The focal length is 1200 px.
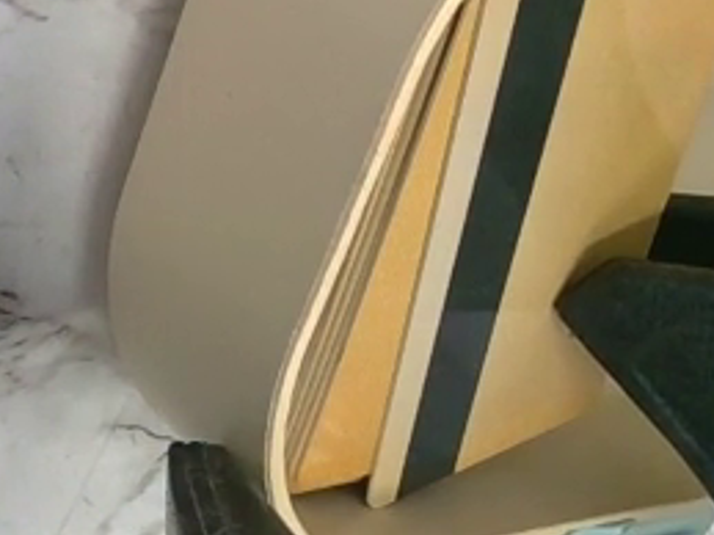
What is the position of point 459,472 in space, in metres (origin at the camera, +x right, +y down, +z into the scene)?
(0.015, 0.033, 0.195)

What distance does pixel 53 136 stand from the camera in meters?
0.15

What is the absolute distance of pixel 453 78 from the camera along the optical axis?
14.2 cm

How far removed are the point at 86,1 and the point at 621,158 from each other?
0.257ft

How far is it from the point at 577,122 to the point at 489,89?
21mm

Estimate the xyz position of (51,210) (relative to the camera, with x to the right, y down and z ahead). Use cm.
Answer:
(-4.0, -0.7, 15.4)

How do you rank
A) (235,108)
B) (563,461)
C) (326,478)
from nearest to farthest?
(235,108), (326,478), (563,461)

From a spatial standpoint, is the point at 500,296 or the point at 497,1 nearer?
the point at 497,1

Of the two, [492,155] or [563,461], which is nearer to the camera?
[492,155]

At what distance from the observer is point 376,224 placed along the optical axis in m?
0.15

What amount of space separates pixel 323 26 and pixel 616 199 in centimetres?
6.8

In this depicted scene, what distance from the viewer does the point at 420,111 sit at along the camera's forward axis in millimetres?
142

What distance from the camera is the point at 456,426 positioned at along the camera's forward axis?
0.604 feet

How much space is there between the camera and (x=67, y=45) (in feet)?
0.47

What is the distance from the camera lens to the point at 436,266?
6.26 inches

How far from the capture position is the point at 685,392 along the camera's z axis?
0.18m

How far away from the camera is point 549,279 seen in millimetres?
181

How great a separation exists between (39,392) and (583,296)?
0.08m

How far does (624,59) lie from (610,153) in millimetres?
15

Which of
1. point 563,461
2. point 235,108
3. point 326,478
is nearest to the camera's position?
point 235,108

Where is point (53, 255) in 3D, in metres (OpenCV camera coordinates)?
(-0.041, -0.002, 0.158)

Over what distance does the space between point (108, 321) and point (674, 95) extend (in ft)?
0.28

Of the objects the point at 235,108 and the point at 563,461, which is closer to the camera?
the point at 235,108
